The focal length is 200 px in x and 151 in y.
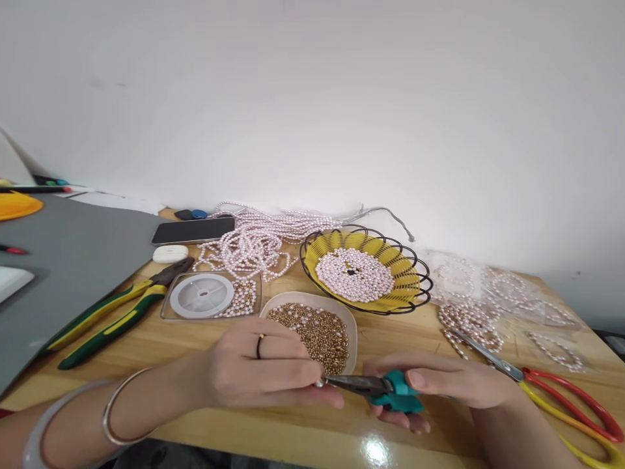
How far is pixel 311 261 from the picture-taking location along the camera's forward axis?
0.345 m

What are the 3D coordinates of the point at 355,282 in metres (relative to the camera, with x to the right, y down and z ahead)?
(0.072, 0.109, 0.349)

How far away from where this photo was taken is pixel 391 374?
0.174 metres

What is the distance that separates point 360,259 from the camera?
39.7 centimetres

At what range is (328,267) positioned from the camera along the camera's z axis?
0.363m

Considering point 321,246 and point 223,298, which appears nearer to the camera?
point 223,298

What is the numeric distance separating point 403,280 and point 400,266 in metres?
0.036

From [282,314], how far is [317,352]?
75 mm

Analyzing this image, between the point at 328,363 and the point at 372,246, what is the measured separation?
0.261 meters

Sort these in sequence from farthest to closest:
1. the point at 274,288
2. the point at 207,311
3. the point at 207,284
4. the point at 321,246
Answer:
1. the point at 321,246
2. the point at 274,288
3. the point at 207,284
4. the point at 207,311

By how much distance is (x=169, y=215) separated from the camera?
0.425 m

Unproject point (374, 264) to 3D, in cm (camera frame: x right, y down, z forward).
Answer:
(11.6, 7.7, 39.5)

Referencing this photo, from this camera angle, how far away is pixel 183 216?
0.407 m

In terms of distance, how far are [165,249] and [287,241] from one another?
0.217 metres

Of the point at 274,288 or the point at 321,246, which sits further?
the point at 321,246

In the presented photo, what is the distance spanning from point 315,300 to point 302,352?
0.180 meters

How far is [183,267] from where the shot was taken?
0.309m

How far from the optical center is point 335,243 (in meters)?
0.411

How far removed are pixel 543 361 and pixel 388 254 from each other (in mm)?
290

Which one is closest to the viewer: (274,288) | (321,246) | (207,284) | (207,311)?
(207,311)

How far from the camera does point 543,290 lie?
45.6 centimetres

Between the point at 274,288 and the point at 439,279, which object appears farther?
the point at 439,279

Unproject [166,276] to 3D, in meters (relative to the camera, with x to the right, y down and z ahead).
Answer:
(-0.221, 0.085, 0.290)
